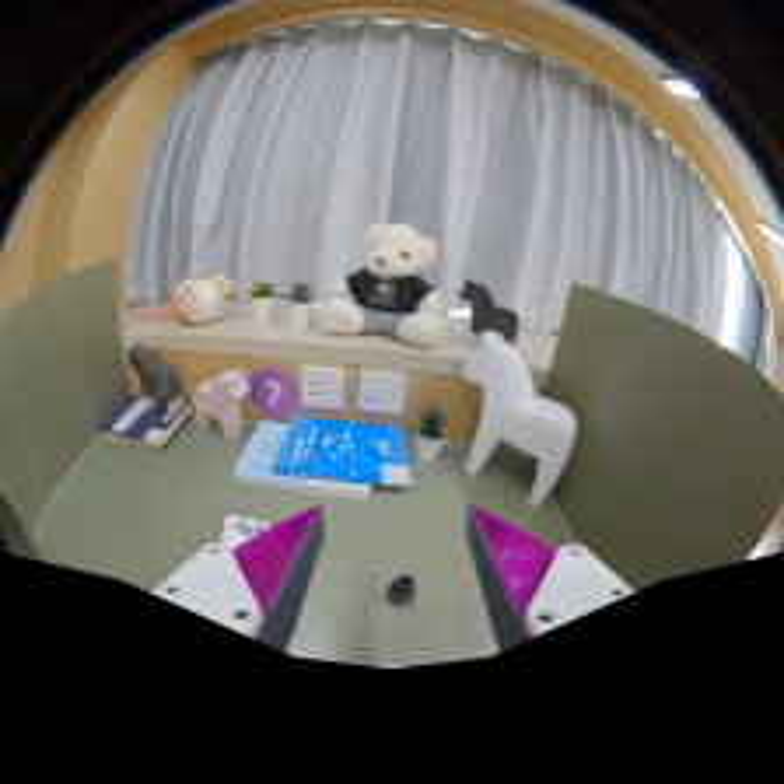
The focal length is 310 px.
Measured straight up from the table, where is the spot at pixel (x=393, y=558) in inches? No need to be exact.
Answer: 0 in
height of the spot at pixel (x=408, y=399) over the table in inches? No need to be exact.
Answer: 4 in
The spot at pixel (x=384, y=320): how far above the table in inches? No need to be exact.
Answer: 9 in
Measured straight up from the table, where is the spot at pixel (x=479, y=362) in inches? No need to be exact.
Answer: 8 in
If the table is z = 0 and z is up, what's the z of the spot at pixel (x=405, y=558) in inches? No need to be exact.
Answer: 0 in
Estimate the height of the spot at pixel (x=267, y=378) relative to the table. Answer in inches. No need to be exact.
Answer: 5 in
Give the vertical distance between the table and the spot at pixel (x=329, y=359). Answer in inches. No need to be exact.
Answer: 7 in
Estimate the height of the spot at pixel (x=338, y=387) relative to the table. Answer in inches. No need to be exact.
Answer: 4 in
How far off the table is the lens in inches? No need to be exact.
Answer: 15 in
